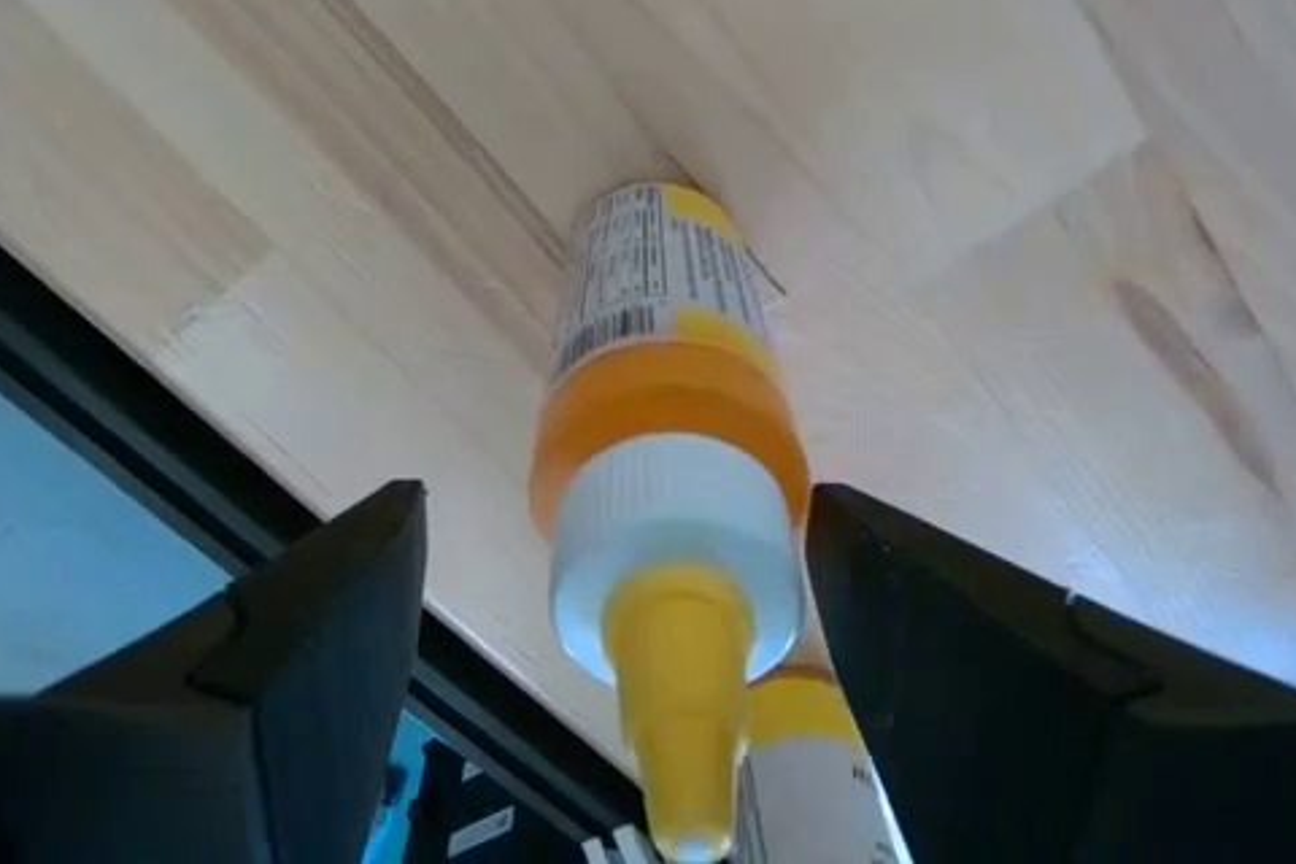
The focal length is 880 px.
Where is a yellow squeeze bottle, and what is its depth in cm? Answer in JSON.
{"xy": [670, 406], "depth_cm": 9.9}
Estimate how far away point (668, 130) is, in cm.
16.2
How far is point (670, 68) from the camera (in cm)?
15.6
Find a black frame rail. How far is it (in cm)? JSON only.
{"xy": [6, 355], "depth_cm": 19.7}
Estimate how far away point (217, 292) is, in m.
0.188
